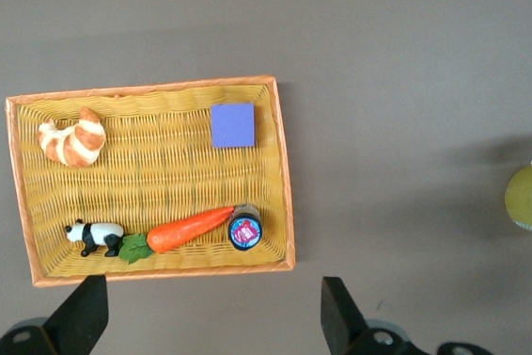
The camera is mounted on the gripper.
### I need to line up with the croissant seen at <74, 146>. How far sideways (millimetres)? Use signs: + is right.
-229

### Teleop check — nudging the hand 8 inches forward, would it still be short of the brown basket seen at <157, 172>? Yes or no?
yes

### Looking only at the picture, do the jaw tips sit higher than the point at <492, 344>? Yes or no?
yes

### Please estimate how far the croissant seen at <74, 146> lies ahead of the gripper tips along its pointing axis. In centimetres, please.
37.5

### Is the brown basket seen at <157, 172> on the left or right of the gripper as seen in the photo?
left

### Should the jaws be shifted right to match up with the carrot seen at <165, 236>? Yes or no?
no

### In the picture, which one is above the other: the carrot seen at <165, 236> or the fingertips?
the carrot seen at <165, 236>

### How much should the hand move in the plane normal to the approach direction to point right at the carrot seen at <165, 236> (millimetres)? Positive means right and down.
(-98, 87)

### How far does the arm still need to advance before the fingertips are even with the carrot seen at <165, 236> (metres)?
0.382

